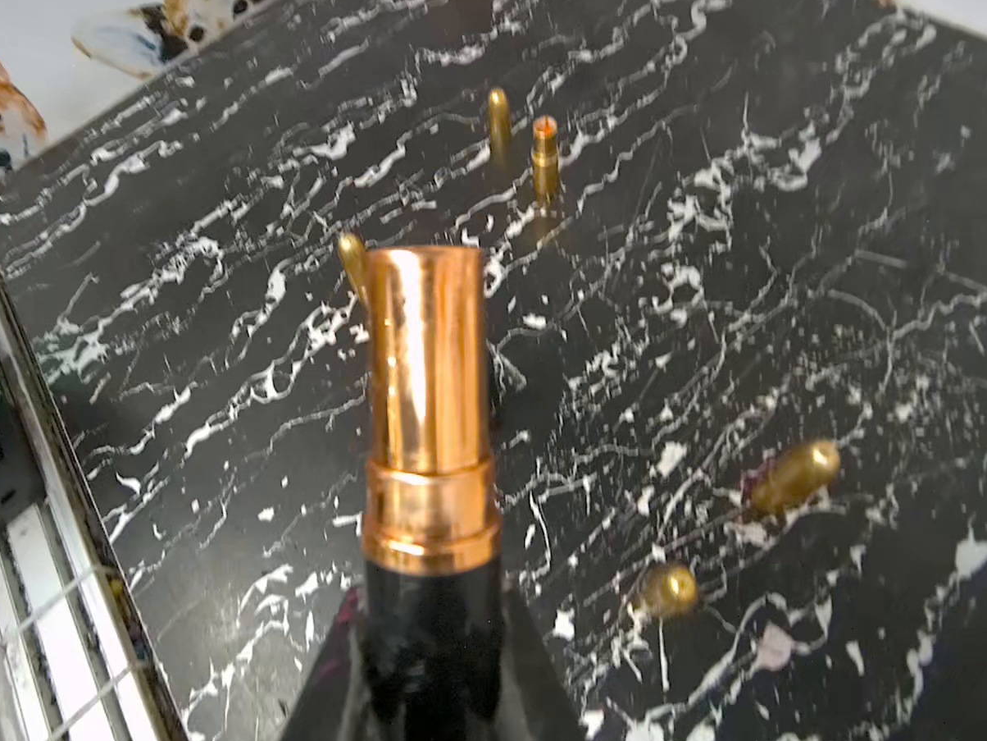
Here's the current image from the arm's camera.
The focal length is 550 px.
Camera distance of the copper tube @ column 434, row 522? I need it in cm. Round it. 7 centimetres
